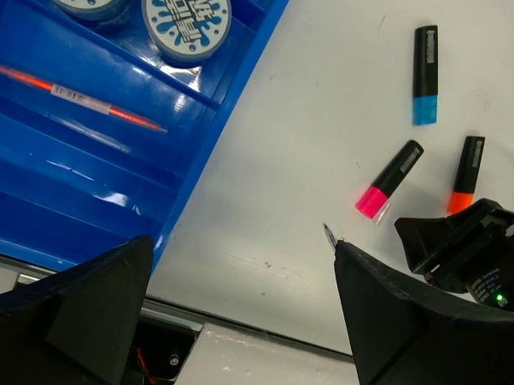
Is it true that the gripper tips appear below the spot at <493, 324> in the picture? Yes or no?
no
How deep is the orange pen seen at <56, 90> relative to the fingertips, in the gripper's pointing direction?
0.178 meters
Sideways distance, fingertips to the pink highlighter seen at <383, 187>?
right 0.156 meters
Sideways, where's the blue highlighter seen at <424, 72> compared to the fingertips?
right 0.191 meters
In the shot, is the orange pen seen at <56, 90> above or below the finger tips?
above
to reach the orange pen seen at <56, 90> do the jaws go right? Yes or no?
no
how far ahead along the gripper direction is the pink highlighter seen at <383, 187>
0.190 meters
